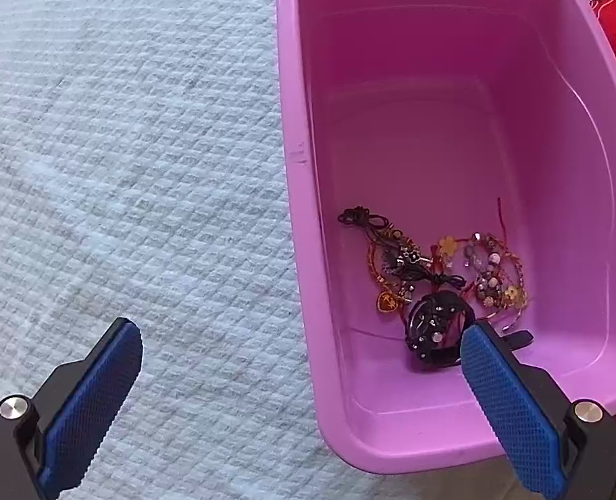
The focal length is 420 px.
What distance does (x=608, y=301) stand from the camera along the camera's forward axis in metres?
0.274

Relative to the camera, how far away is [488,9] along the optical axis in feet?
1.014

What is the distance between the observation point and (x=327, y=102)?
427 millimetres

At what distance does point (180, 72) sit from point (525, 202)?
1.379 ft

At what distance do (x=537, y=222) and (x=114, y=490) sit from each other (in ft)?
1.834

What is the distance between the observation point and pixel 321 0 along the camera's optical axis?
0.288 m

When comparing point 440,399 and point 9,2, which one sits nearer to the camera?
point 440,399

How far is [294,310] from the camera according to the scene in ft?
1.337

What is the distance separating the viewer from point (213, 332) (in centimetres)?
40.8

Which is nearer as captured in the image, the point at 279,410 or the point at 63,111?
the point at 279,410

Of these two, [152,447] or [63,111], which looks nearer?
[152,447]

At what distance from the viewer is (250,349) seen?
0.404 meters

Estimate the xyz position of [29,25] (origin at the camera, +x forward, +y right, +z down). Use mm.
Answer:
(464, -435, -335)

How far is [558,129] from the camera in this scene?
32.1 centimetres

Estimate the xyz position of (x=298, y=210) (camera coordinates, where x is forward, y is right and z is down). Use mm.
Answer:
(231, -5, -22)

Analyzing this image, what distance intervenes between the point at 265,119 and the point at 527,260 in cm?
32.1

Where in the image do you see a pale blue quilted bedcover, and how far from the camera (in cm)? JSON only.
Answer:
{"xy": [65, 127], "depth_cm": 44.5}

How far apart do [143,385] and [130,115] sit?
30.9cm
